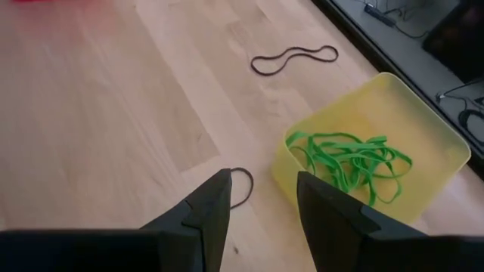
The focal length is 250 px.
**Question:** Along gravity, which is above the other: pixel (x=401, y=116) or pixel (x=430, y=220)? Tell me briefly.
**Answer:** It's pixel (x=401, y=116).

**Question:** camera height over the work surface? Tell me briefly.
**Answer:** It's 245mm up.

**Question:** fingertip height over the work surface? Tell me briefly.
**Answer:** The drop is 144mm.

